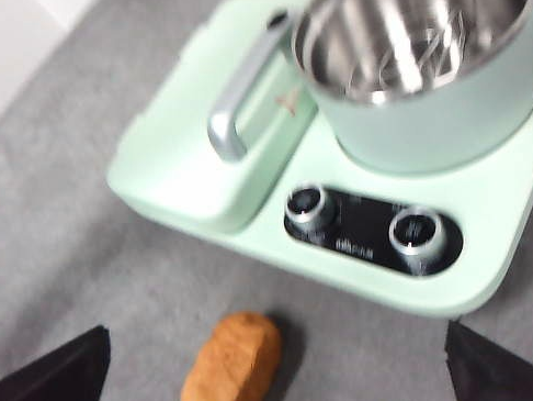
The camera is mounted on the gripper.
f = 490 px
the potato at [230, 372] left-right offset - left by 33 mm
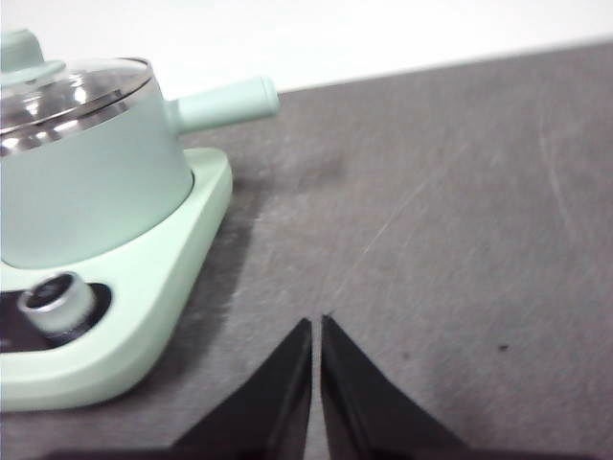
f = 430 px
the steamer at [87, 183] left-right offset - left by 141 mm
